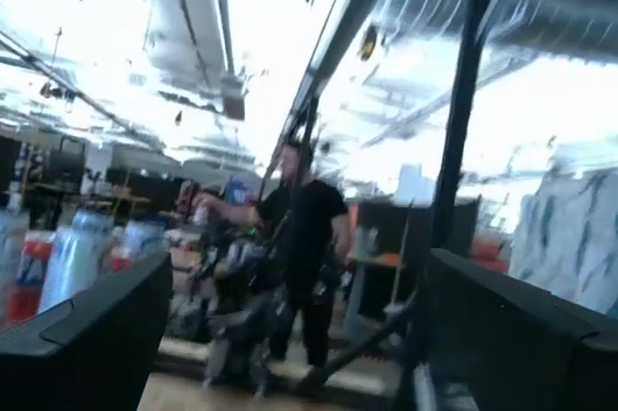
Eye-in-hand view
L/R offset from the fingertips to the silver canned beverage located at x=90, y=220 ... left: 22.1 centimeters
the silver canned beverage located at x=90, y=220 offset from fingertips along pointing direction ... 32.1 centimeters
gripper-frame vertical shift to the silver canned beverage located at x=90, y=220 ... down: 11.6 centimeters
